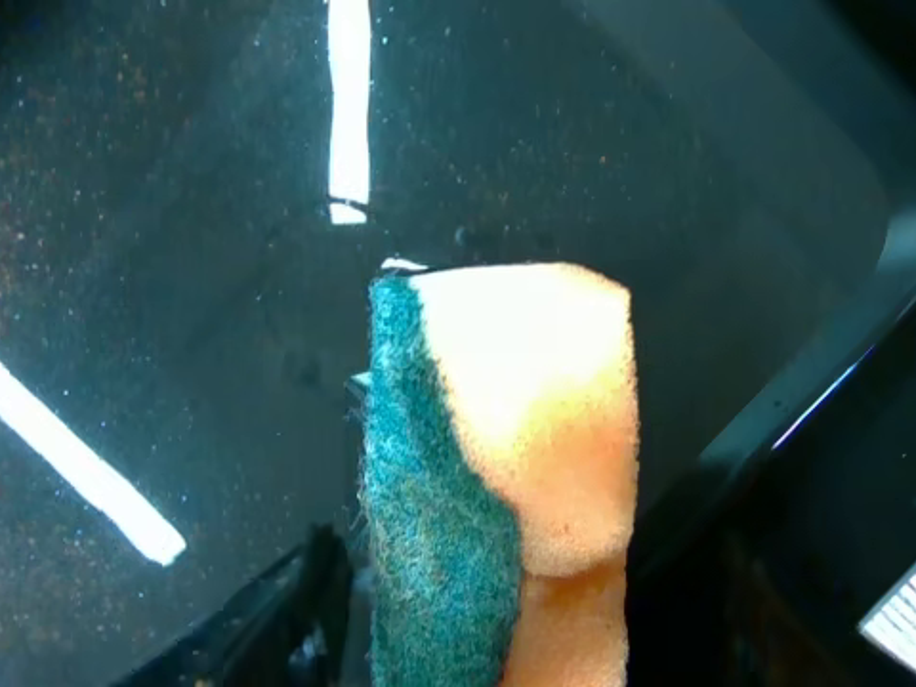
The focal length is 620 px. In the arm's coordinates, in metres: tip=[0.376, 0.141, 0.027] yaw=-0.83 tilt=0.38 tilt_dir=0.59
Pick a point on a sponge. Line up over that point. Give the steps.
Sponge: pixel (529, 420)
Where the gripper would land: (523, 564)
Offset right in the picture ≈ 0.000 m
Offset up in the picture ≈ 0.025 m
Picture right, in the arm's axes = (cos(yaw), sin(yaw)) = (cos(-0.83), sin(-0.83)) = (0.675, -0.738)
Picture up, in the arm's axes = (-sin(yaw), cos(yaw)) = (0.738, 0.675)
Move = offset right × picture right + offset up × picture up = 0.000 × (0.675, -0.738) + 0.025 × (0.738, 0.675) = (0.018, 0.017) m
New position = tip + move = (0.376, 0.141) + (0.018, 0.017) = (0.394, 0.158) m
Distance to move = √(0.018² + 0.017²) = 0.025 m
Lined up already (within 0.02 m)? 0.025 ≥ 0.02, so no
